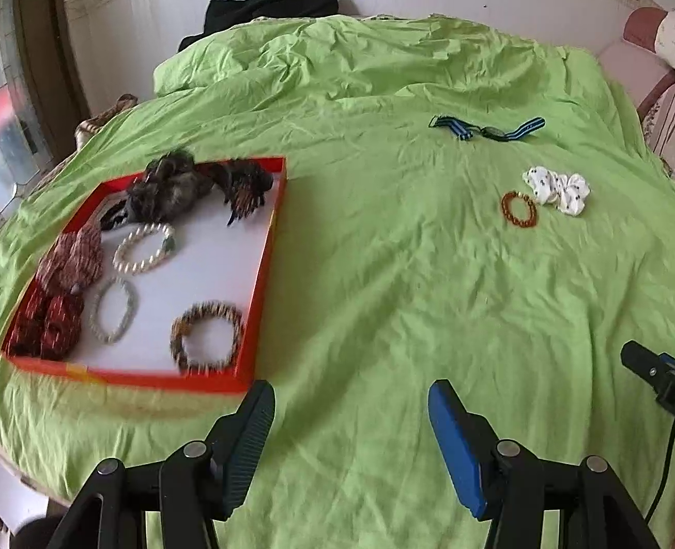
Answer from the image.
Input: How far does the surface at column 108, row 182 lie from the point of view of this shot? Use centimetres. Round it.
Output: 33 centimetres
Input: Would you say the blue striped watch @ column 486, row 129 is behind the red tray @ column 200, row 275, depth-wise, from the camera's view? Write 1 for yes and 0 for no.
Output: 1
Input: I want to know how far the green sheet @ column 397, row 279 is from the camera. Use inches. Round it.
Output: 10 inches
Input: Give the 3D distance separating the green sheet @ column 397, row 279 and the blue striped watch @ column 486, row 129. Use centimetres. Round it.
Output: 40 centimetres
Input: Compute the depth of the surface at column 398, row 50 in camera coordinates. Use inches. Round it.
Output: 20 inches
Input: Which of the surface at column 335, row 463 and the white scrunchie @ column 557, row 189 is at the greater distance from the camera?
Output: The white scrunchie @ column 557, row 189
